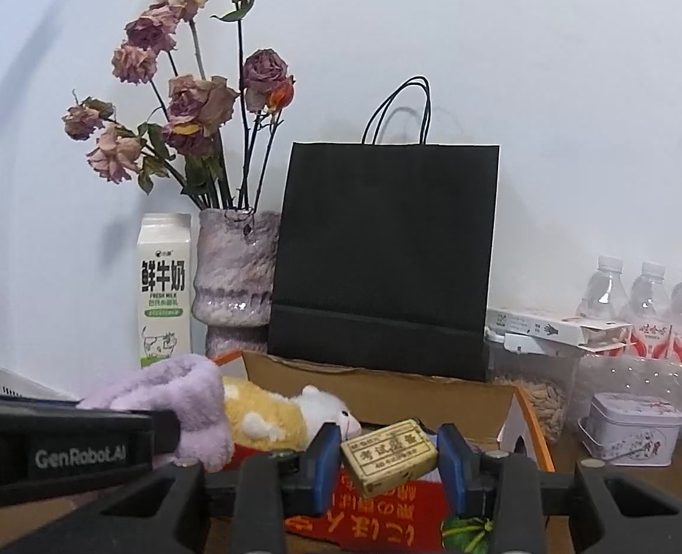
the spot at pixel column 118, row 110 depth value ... 75.8 centimeters
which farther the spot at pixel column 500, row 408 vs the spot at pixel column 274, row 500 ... the spot at pixel column 500, row 408
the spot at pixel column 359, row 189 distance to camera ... 49.5 centimeters
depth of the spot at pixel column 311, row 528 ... 26.1 centimeters
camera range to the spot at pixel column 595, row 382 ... 45.7 centimeters
